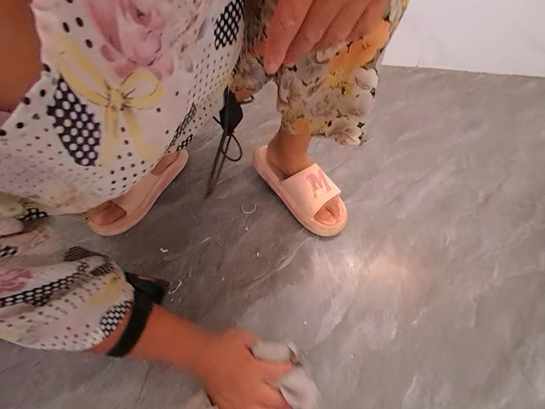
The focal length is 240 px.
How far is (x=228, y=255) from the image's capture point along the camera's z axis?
0.473m

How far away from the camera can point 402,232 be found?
1.646 ft

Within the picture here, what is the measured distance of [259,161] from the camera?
1.834 feet

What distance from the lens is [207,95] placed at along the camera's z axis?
0.731 feet

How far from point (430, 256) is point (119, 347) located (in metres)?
0.537

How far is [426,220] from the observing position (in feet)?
1.700

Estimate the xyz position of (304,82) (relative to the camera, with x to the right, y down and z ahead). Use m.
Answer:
(0.037, -0.144, 0.285)

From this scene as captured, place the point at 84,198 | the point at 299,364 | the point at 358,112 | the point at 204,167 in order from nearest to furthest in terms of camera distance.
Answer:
the point at 84,198
the point at 358,112
the point at 299,364
the point at 204,167

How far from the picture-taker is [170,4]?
0.131 m

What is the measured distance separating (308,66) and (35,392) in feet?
1.830

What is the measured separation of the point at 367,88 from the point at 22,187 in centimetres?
31.2

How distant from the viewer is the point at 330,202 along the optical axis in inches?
19.60

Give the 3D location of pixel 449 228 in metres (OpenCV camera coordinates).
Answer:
(0.369, 0.051, 0.504)

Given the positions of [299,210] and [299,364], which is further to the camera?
[299,210]

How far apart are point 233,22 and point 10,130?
0.539 feet

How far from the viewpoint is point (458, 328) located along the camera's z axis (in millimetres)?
402

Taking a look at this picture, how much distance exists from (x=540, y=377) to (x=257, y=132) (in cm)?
72.3

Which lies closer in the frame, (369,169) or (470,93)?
(369,169)

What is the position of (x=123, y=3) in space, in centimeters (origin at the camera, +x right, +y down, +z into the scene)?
(-7.7, -10.4, 12.5)

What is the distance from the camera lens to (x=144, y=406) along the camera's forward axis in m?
0.339

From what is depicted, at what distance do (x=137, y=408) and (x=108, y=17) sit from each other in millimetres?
451

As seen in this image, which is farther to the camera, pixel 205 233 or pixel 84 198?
pixel 205 233

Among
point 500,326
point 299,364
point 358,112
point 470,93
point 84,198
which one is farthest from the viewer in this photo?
point 470,93
